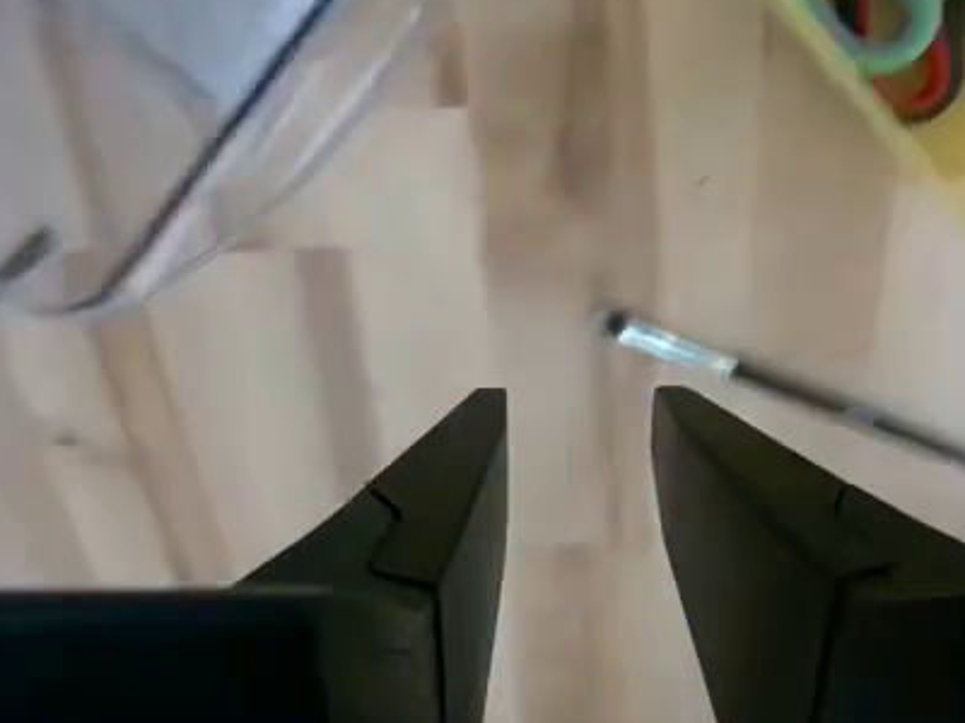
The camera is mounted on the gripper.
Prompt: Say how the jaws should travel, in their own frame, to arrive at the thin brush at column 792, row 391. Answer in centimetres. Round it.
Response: right: 8 cm, down: 7 cm and forward: 15 cm

